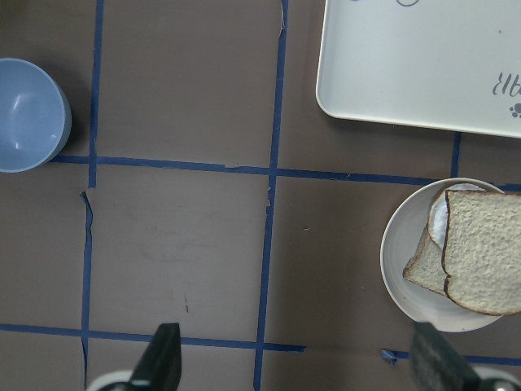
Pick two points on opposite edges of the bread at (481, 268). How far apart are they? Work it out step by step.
True span ~ 14.6 cm
Endpoints: (481, 192), (481, 313)
Span in the image = 313 - 192 = 121 px
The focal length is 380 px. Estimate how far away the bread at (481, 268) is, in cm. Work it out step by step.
Depth = focal length * true span / span in the image = 380 * 14.6 / 121 = 45.9 cm
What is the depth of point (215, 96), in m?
0.498
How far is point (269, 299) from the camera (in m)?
0.514
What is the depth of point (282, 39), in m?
0.493
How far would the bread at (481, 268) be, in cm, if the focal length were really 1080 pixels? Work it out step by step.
Depth = focal length * true span / span in the image = 1080 * 14.6 / 121 = 130.3 cm
